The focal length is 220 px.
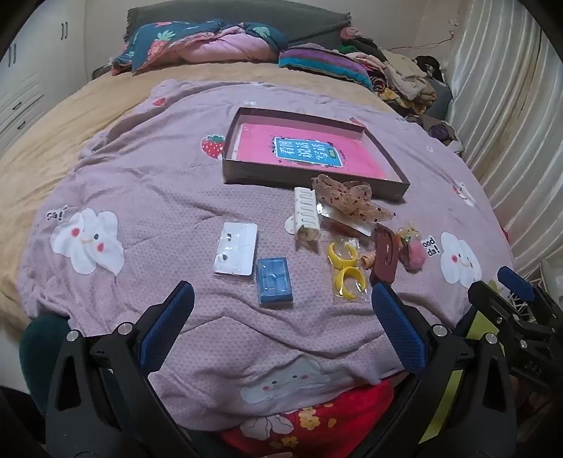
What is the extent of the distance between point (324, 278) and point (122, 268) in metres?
0.23

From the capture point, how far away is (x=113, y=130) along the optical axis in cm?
31.0

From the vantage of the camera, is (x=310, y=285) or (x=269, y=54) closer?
(x=310, y=285)

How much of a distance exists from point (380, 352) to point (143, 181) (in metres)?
0.40

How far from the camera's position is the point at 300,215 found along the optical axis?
24.0 cm

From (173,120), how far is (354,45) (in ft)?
6.12

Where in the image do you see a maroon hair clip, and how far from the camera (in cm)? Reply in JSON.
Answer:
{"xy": [385, 255], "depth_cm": 24.3}

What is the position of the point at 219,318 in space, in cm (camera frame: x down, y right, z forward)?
(8.9, -5.9, 18.7)

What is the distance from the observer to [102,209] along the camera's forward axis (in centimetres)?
22.6

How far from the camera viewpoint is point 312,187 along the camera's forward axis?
0.30m

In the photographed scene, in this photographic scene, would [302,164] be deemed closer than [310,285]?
No

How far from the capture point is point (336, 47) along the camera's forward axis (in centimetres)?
152.4

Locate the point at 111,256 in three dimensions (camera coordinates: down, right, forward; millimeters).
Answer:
(38, -203, 198)

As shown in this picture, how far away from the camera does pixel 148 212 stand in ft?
0.78

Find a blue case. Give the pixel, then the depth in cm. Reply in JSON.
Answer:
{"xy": [273, 279], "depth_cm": 19.6}

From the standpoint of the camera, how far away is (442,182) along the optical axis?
1.428 ft

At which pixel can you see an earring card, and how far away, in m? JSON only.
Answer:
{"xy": [235, 253], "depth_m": 0.222}

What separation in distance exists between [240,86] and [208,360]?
0.72 m

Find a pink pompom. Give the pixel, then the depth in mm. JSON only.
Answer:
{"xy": [413, 255], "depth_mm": 246}

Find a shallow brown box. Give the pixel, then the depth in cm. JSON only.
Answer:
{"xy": [243, 174], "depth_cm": 28.5}

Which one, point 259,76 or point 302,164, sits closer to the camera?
point 302,164

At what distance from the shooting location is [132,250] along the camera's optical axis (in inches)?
8.16

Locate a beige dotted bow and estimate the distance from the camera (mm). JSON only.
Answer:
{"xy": [347, 195], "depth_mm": 260}
